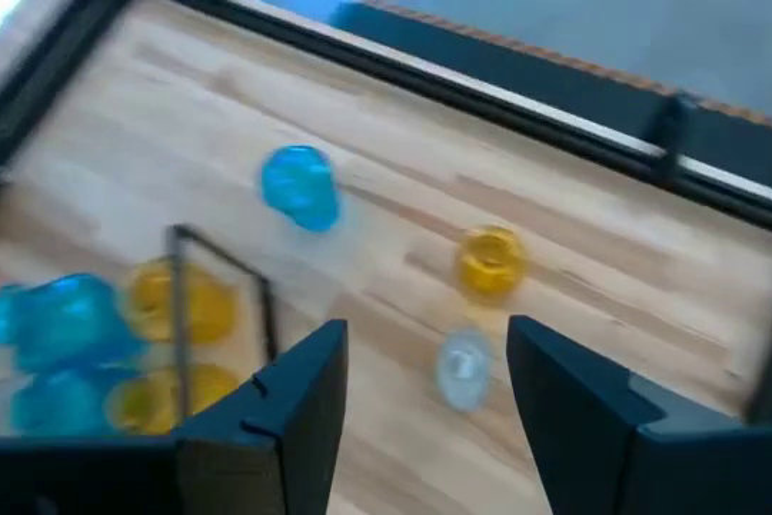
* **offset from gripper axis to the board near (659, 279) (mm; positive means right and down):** [252, 120]
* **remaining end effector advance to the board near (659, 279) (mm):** 310
